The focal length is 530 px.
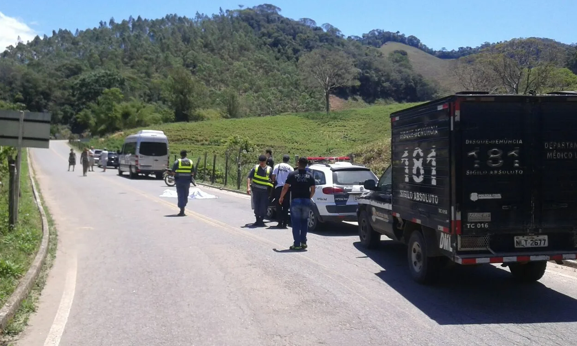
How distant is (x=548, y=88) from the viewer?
134 ft

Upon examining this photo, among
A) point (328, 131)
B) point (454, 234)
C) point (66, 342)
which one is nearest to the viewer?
point (66, 342)

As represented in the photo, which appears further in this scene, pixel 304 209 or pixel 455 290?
pixel 304 209

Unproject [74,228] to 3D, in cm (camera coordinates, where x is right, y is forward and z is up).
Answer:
(-533, 1331, -137)

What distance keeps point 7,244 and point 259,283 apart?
16.5ft

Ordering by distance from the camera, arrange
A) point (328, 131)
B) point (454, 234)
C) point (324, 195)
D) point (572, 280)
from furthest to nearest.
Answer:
point (328, 131) → point (324, 195) → point (572, 280) → point (454, 234)

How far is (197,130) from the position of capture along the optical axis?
7549 centimetres

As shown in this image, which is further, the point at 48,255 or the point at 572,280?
the point at 48,255

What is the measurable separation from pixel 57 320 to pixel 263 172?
7569 millimetres

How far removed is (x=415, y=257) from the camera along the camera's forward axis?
309 inches

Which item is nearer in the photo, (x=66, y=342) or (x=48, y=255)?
(x=66, y=342)

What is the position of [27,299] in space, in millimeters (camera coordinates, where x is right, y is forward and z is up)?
(-3314, 6784, -1611)

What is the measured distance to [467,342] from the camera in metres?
5.31

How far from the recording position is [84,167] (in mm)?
33859

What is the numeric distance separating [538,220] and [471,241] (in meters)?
0.92

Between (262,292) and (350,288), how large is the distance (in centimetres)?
121

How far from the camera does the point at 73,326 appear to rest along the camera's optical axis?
589cm

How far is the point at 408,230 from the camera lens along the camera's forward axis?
8.26 metres

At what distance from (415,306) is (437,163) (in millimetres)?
1863

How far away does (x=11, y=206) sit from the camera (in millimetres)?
11203

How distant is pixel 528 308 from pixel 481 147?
2.01m

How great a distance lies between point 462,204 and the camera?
6546 mm

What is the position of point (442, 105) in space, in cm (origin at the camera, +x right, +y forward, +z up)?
(197, 687, 86)
